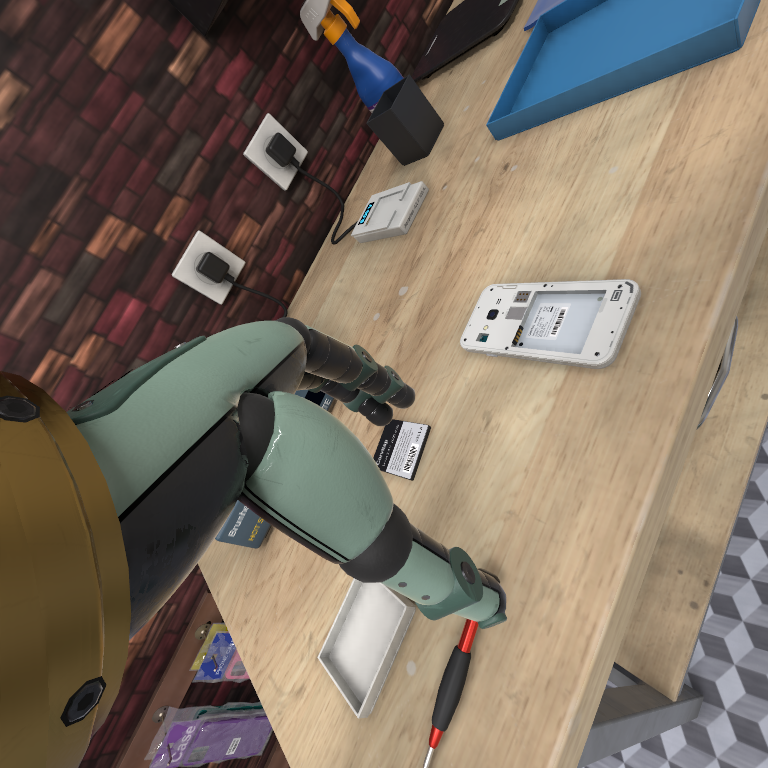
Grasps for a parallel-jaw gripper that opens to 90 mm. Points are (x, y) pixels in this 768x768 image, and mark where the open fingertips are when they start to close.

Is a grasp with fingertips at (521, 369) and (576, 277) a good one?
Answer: Yes

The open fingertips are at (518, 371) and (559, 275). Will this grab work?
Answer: Yes

